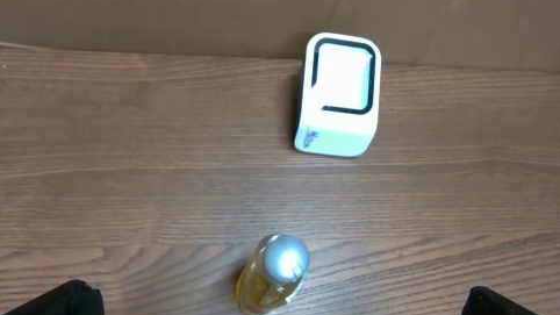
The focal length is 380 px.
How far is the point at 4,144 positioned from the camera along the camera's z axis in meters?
0.417

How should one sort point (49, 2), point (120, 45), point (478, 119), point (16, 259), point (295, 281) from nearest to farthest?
point (295, 281), point (16, 259), point (49, 2), point (120, 45), point (478, 119)

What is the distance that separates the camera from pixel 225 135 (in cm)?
46.4

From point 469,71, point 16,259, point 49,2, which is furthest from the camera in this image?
point 469,71

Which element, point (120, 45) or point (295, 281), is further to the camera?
point (120, 45)

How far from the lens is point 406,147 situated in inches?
19.62

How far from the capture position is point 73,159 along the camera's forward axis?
0.421 m

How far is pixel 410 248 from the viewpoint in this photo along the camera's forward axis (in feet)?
1.439

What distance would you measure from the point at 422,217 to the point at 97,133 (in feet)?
1.314

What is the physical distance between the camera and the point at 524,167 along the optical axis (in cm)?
51.4

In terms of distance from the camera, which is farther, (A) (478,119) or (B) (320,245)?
(A) (478,119)

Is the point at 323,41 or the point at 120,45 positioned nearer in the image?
the point at 323,41

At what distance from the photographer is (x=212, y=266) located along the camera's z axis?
15.55 inches

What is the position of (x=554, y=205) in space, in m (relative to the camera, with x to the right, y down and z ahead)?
(0.365, 0.063, 0.496)

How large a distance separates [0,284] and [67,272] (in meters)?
0.060

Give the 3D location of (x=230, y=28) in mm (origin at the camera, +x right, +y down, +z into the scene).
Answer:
(-63, -164, 485)

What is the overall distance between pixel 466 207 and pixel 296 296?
9.69 inches

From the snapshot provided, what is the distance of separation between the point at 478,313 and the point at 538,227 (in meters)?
0.484

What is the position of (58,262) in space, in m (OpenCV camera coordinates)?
(-0.223, 0.105, 0.373)

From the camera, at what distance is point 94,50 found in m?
0.499

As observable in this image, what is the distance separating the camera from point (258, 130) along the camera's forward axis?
474mm

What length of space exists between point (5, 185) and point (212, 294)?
0.819 feet

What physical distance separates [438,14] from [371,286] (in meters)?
0.345
